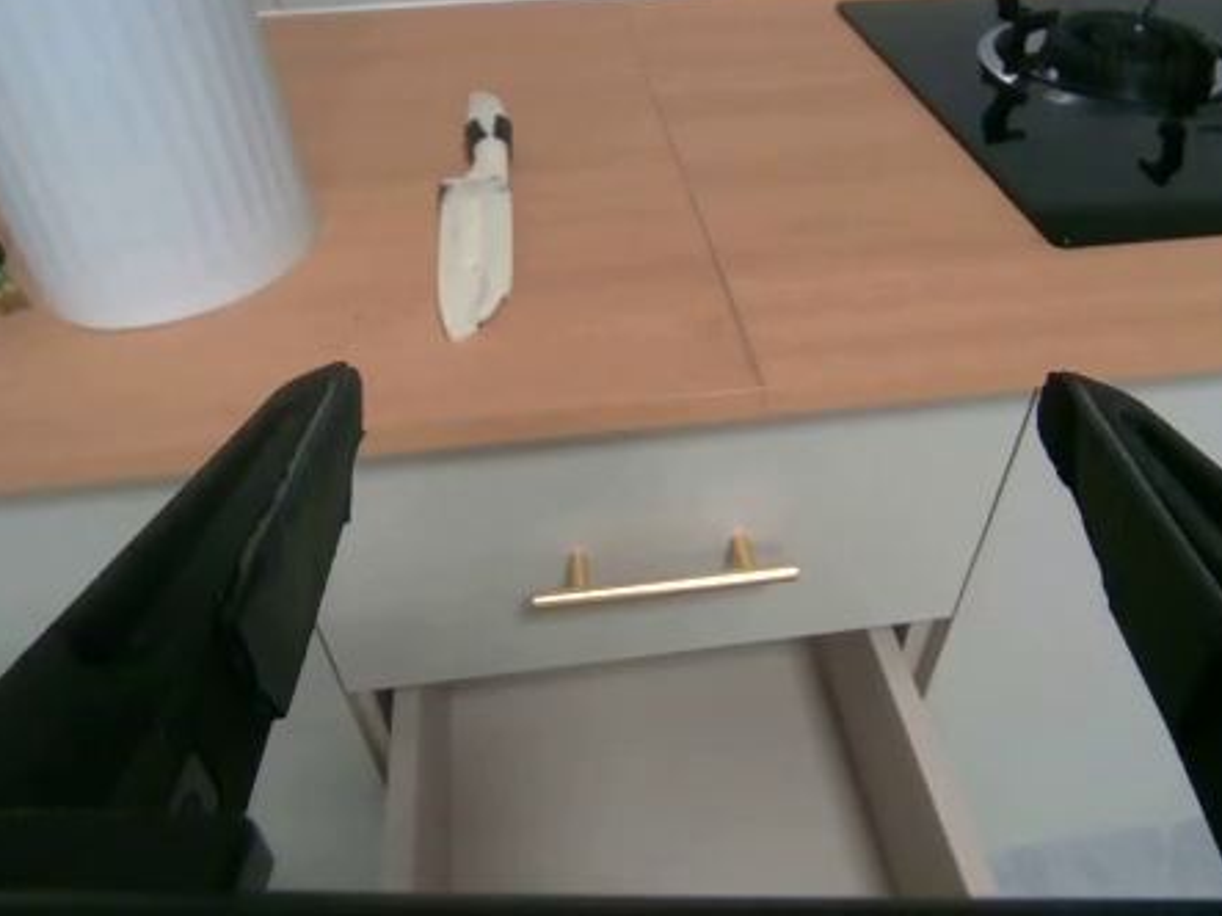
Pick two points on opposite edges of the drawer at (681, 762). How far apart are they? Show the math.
True size ≈ 29.6 cm
Edges: (390, 762), (942, 762)
Size in pixels = 942 - 390 = 552 px
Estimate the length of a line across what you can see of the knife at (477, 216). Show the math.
True size ≈ 3.5 cm
Edges: (439, 216), (511, 216)
Size in pixels = 511 - 439 = 72 px
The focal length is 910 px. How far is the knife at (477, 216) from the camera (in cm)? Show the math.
Distance from the camera = focal length × true size / size in pixels = 910 × 3.5 / 72 = 44.2 cm
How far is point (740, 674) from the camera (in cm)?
63.0
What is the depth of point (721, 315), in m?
0.39
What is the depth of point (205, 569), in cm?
8.7
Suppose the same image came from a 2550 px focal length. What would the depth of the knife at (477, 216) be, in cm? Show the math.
Distance from the camera = focal length × true size / size in pixels = 2550 × 3.5 / 72 = 124.0 cm
